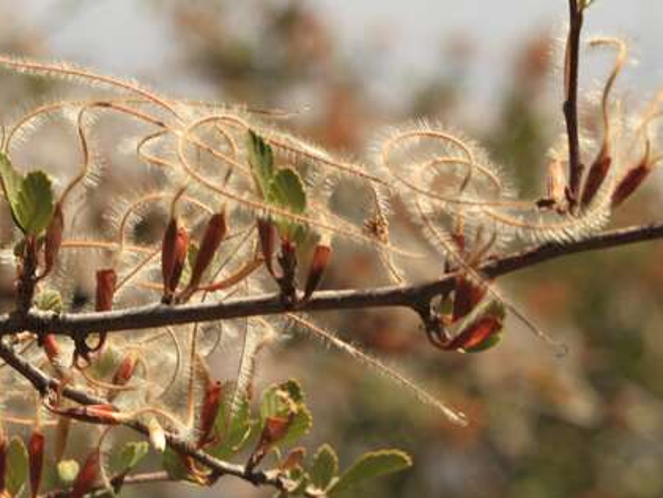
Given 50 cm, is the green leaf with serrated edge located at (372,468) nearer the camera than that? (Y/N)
Y.

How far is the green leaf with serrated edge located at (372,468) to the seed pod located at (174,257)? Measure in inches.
Around 2.0 in.

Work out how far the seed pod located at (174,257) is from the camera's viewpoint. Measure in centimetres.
About 24.2 cm.

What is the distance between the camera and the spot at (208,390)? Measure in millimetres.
I'd estimate 260 mm.

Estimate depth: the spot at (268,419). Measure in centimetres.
I'd estimate 26.5 cm.

